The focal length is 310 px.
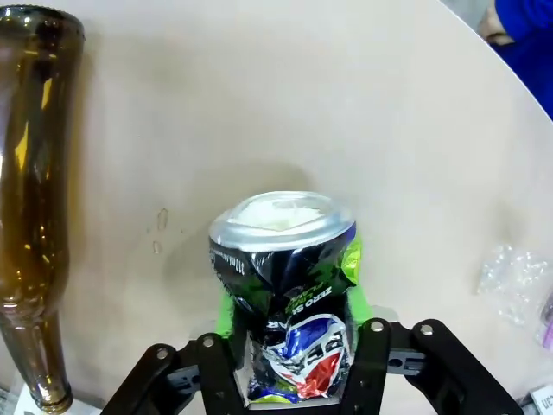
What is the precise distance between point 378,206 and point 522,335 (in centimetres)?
28.1

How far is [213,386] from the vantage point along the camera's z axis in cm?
7.6

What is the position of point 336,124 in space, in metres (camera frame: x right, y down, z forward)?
(0.029, -0.042, 0.145)

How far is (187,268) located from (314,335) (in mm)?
70

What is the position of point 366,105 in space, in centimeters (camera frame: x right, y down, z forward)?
(4.5, -5.3, 14.5)

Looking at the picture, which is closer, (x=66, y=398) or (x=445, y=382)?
(x=445, y=382)

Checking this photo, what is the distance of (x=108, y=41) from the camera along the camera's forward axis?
0.110m

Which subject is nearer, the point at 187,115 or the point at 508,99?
the point at 187,115

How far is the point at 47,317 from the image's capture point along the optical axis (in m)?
0.107

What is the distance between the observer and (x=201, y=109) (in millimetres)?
129

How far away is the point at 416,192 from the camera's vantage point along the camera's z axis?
6.52 inches

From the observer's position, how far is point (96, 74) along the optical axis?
4.48 inches

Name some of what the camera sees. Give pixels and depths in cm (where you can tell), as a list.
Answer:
- crushed black can (286,260): 10.6 cm
- brown glass bottle (30,215)

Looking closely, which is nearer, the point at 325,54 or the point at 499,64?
the point at 325,54

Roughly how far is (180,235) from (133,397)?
83mm

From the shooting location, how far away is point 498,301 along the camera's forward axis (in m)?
0.219

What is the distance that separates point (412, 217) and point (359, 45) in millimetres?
99

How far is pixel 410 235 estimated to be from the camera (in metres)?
0.173
